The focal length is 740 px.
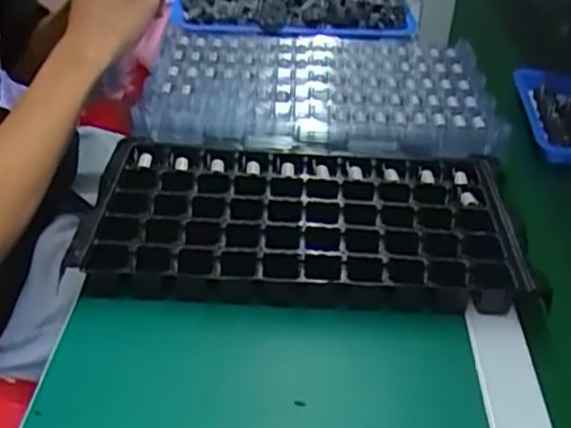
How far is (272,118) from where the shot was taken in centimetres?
71.5

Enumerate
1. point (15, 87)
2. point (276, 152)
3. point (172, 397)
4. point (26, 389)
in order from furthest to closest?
point (15, 87), point (26, 389), point (276, 152), point (172, 397)

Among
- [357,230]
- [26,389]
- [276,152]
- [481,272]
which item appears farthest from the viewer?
[26,389]

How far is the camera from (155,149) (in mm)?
674

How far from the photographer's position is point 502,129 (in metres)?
0.726

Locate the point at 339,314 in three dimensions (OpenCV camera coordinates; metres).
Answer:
(0.041, 0.076, 0.557)

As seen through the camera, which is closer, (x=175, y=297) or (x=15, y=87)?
(x=175, y=297)

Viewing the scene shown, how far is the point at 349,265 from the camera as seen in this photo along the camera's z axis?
574 mm

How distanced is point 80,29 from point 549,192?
1.561 feet

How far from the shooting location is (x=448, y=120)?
73.2 centimetres

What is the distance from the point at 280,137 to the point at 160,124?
0.378 ft

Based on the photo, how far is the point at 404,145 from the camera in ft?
2.296

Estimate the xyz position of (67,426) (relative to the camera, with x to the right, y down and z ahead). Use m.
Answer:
(-0.137, 0.133, 0.470)

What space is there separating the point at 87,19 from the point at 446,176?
1.163ft

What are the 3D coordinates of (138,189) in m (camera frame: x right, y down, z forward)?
(-0.125, -0.021, 0.635)

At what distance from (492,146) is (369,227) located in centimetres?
18.5

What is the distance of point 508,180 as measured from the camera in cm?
66.3

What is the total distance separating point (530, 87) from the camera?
881 mm

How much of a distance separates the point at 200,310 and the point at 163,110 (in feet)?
0.856

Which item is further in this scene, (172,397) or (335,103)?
(335,103)

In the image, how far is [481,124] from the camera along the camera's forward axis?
28.30 inches

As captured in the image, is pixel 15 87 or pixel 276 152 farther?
pixel 15 87

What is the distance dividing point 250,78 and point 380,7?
265mm
